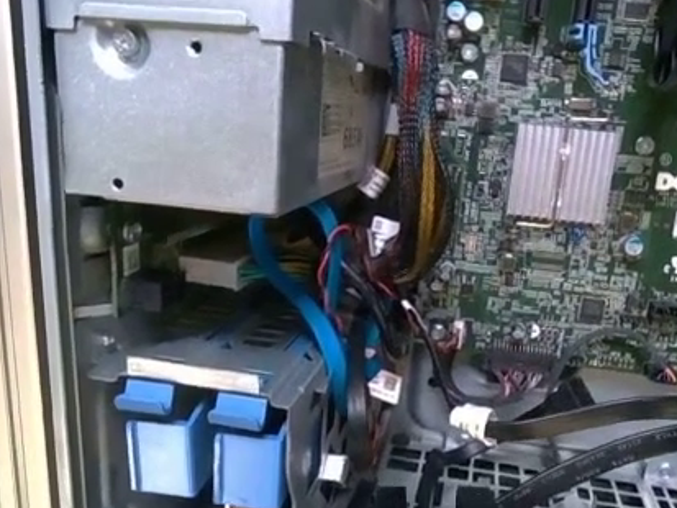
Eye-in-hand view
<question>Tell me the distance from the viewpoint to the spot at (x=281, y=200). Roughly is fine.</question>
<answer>about 18 cm</answer>
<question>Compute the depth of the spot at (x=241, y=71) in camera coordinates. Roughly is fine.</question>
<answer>about 17 cm</answer>
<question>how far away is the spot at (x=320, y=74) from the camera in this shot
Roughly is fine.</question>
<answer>about 20 cm</answer>
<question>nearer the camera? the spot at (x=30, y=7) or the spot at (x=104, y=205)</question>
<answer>the spot at (x=30, y=7)</answer>
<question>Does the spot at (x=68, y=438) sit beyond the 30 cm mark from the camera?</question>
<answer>no</answer>
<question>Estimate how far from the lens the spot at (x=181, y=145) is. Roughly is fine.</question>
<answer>about 18 cm</answer>
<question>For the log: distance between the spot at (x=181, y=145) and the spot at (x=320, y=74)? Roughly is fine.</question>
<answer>about 5 cm</answer>
